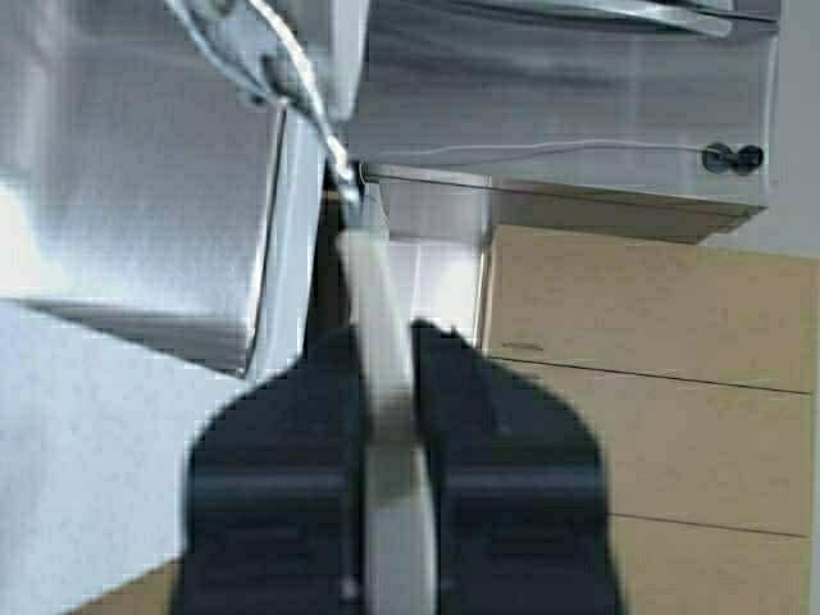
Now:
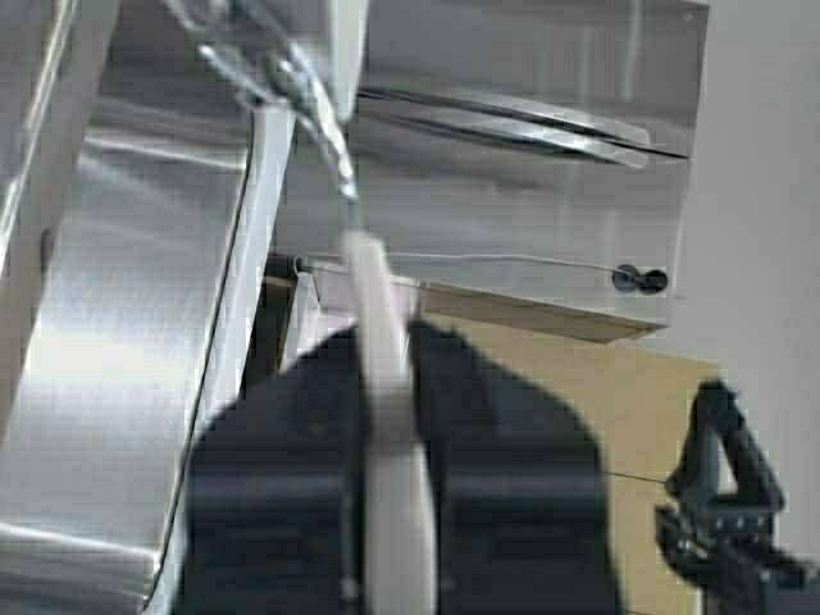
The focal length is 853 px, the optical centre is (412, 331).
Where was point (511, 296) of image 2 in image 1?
[591, 187]
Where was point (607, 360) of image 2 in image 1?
[697, 260]
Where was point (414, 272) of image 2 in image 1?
[486, 167]
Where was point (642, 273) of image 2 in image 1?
[735, 150]
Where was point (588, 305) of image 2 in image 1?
[676, 190]
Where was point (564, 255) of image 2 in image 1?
[645, 139]
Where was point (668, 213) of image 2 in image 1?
[757, 85]
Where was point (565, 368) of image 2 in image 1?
[652, 271]
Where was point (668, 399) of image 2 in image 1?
[766, 296]
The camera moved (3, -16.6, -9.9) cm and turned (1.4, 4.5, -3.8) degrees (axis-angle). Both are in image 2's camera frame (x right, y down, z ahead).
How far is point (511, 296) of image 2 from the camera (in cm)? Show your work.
Same point in image 1: (591, 187)
Lens distortion: small
With the camera's turn undone = (591, 187) rotated by (-1.4, -4.5, 3.8) degrees = (530, 220)
Disparity in y = 220 − 296 = -76 px
Pixels from centre = 220 − 331 = -111 px
Depth = (focal length × move down − pixels from centre × move ahead) / disparity = (853 × (-16.6) − (-111) × (-9.9)) / (-76) = (-14159.8 − 1098.9) / (-76) = -15258.7 / (-76) = 200.8 cm
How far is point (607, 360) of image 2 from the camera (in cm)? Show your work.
Same point in image 1: (697, 260)
Lens distortion: small
With the camera's turn undone = (697, 260) rotated by (-1.4, -4.5, 3.8) degrees = (627, 299)
Disparity in y = 299 − 360 = -61 px
Pixels from centre = 299 − 331 = -32 px
Depth = (focal length × move down − pixels from centre × move ahead) / disparity = (853 × (-16.6) − (-32) × (-9.9)) / (-61) = (-14159.8 − 316.8) / (-61) = -14476.6 / (-61) = 237.3 cm
